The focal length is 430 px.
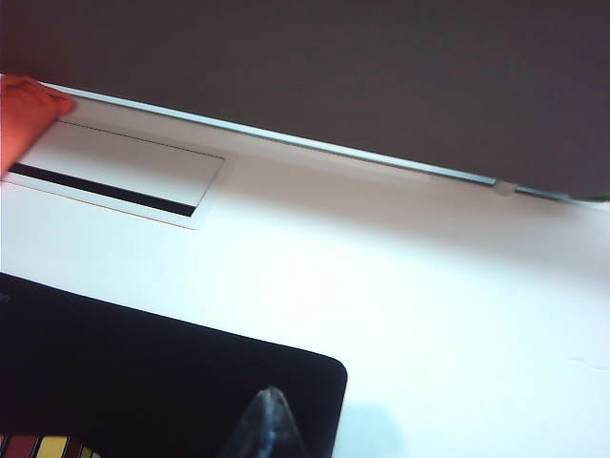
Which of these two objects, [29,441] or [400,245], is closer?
[29,441]

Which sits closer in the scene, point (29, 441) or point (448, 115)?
point (29, 441)

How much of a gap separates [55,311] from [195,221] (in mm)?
148

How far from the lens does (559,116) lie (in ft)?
1.33

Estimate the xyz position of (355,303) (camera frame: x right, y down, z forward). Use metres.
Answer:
(0.042, 0.070, 0.397)

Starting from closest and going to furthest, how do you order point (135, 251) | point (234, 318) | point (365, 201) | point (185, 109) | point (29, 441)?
point (29, 441)
point (234, 318)
point (135, 251)
point (365, 201)
point (185, 109)

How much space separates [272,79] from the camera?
456mm

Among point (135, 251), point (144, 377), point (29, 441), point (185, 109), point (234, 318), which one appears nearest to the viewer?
point (29, 441)

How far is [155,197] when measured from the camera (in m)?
0.47

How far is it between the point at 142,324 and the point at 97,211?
150 mm

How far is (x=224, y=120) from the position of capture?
522 millimetres

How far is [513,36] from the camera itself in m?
0.36

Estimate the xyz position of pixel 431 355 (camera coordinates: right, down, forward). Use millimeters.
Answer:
(103, 109, 370)

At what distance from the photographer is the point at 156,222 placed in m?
0.45

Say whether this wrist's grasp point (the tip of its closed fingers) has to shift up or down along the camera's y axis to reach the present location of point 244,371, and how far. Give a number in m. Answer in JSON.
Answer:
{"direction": "down", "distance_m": 0.081}

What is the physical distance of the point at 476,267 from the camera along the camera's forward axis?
1.392 ft

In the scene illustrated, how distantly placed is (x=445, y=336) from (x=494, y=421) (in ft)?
0.24

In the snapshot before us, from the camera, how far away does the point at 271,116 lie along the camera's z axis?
496 millimetres

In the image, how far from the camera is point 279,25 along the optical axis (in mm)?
406

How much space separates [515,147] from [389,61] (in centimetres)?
15.8

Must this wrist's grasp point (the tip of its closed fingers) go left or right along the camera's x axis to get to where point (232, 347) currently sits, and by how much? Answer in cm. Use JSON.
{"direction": "left", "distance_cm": 5.8}

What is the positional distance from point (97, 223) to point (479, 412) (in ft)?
1.30

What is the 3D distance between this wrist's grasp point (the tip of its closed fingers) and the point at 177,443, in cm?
27.3

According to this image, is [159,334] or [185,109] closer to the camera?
[159,334]

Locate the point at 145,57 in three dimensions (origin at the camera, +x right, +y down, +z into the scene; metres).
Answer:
(-0.181, -0.186, 0.478)

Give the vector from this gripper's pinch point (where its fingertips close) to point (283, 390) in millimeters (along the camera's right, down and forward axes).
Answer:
(-13, 93, 252)

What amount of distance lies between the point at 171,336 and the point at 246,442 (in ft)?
1.04
